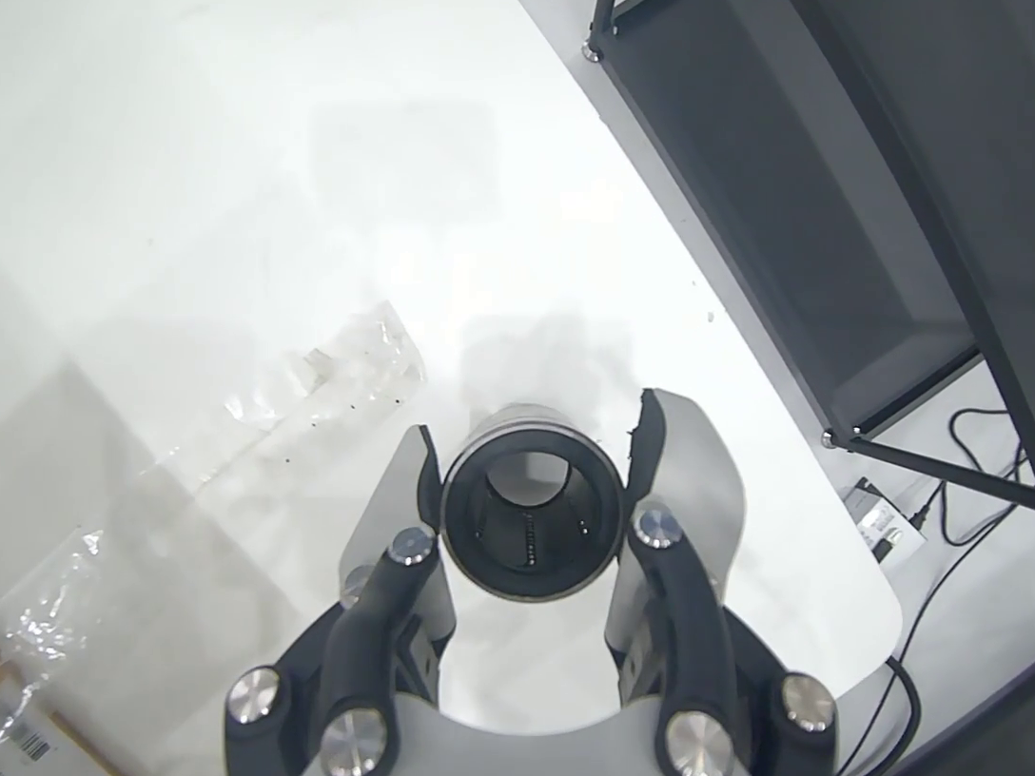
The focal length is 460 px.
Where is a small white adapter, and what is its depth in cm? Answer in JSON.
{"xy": [887, 524], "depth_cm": 78.0}
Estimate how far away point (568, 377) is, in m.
0.191
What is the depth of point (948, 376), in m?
0.759
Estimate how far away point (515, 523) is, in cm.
13.4
